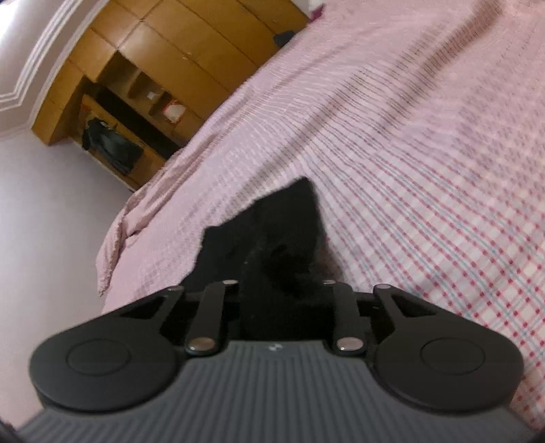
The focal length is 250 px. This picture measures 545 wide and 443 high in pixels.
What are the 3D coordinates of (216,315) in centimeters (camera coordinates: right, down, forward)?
(-2.0, 3.1, 7.2)

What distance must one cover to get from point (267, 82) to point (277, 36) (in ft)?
6.580

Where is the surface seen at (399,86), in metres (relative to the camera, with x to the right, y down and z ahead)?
(0.110, -0.118, 0.193)

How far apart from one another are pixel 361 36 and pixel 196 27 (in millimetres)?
2494

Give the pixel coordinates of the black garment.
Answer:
(272, 238)

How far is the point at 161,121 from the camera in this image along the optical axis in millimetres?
2796

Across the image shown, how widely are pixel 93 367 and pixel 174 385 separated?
0.021 metres

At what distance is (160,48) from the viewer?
6.587ft

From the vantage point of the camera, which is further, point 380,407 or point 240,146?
point 240,146

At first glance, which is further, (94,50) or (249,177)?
(94,50)

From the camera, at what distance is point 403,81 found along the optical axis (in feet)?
0.628

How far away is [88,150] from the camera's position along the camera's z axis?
265.1 centimetres

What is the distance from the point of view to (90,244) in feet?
6.386

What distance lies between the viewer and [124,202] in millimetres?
2830

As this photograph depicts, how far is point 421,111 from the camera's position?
6.30 inches

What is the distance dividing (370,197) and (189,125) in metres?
2.865

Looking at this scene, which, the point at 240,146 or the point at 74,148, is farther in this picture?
the point at 74,148

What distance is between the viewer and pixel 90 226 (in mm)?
2082
